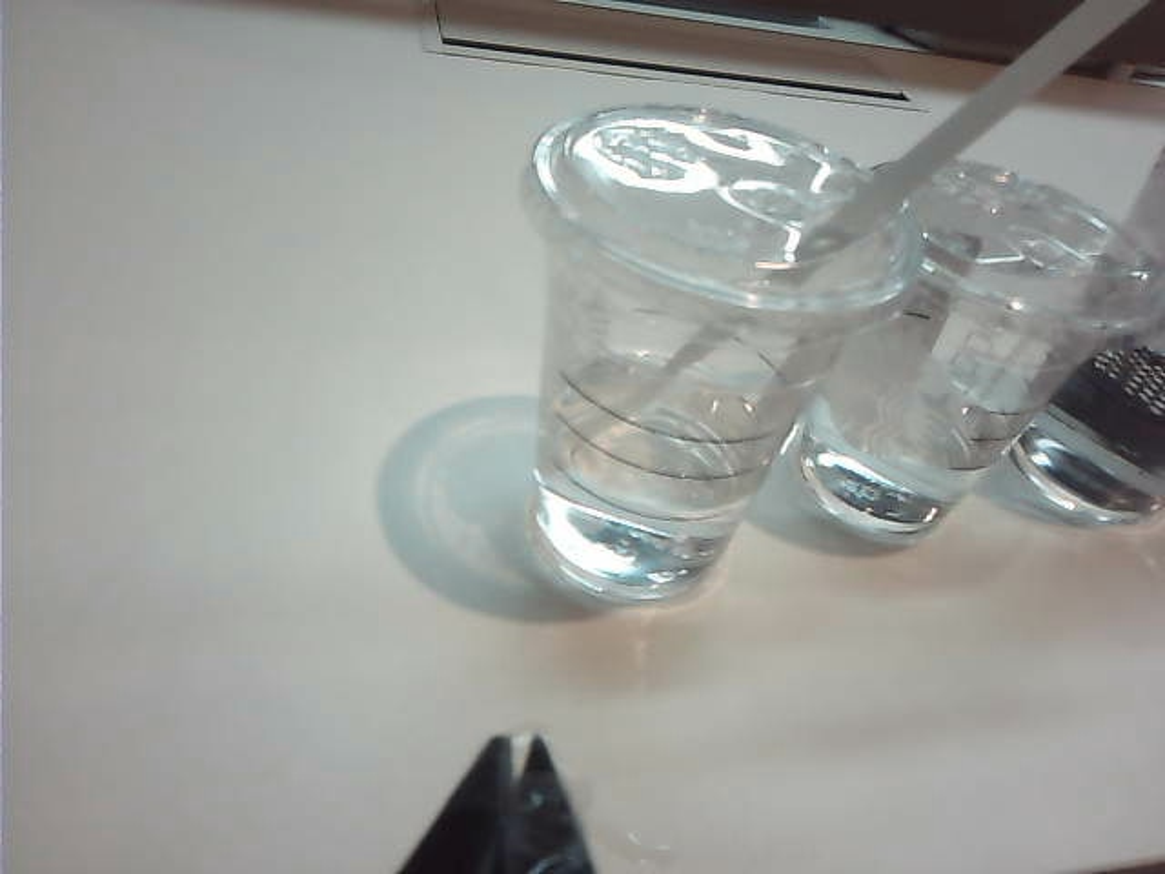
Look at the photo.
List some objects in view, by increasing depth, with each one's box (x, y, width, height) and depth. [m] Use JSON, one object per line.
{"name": "clear plastic cup", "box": [526, 106, 395, 497], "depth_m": 0.179}
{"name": "clear plastic cup", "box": [799, 162, 364, 381], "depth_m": 0.241}

